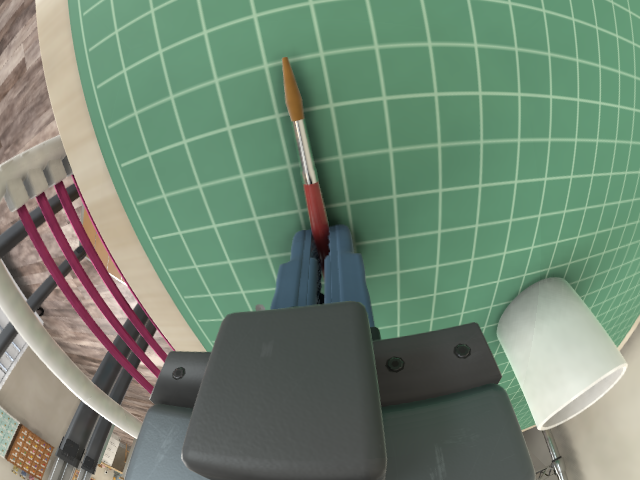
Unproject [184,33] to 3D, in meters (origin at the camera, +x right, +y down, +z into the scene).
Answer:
(-0.065, -0.098, 0.098)

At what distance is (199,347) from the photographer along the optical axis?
0.22 metres

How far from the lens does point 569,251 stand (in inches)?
6.20

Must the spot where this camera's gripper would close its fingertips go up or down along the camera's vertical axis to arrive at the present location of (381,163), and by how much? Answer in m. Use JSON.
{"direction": "up", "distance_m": 0.043}

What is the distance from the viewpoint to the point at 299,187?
0.461 feet

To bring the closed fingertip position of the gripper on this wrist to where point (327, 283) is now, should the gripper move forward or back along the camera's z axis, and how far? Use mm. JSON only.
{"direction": "back", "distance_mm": 47}

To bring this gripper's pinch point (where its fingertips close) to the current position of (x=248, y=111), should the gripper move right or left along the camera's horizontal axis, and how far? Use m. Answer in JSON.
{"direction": "left", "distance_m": 0.037}

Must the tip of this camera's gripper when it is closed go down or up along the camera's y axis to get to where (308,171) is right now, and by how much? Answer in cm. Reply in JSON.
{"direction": "up", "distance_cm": 3.6}

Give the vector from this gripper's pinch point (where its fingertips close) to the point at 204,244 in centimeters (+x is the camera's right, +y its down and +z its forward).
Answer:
(-7.2, -0.2, 0.2)

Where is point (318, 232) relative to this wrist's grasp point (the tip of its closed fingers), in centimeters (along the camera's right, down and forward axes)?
(-0.4, -0.9, -1.5)

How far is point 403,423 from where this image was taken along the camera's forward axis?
0.159 feet

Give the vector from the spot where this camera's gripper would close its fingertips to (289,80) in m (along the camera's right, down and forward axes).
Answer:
(-0.016, -0.072, -0.053)

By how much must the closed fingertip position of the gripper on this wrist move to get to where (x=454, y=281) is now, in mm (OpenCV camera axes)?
(87, 23, 13)

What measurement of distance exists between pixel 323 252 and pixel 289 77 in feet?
0.29

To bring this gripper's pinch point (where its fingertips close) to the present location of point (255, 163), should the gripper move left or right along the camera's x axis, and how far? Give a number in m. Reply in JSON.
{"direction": "left", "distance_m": 0.035}

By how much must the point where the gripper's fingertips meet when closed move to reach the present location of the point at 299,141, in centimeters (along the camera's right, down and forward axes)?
(-1.2, -4.9, -3.9)

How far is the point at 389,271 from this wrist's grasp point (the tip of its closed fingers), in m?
0.04

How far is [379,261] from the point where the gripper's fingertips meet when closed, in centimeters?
3.4
